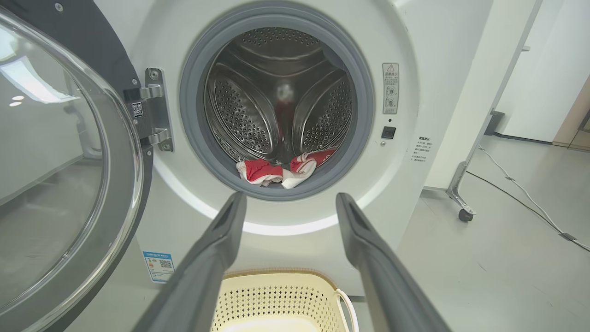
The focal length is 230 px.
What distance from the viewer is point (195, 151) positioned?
1.357 ft

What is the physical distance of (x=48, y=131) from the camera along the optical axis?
216 mm

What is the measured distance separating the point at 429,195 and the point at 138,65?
4.534 ft

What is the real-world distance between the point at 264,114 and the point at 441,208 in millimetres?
1010

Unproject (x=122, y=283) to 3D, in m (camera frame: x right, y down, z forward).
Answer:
(-0.463, 0.281, 0.588)

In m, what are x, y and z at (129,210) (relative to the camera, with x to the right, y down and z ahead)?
(-0.189, 0.037, 0.252)

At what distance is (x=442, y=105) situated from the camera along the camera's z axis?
0.362m

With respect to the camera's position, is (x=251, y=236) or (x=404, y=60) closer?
(x=404, y=60)

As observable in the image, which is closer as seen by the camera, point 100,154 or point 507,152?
point 100,154

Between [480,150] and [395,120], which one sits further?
[480,150]

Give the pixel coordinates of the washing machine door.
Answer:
[27, 83]

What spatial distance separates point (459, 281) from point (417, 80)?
718 mm

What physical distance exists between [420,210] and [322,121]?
70.8cm

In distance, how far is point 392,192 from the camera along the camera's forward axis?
439mm

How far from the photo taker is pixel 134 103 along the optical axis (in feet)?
1.033

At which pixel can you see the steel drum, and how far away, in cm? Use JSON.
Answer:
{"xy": [239, 110], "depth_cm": 70.5}

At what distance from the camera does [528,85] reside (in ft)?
8.178

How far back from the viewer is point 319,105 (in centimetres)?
73.3

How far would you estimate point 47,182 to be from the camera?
8.76 inches
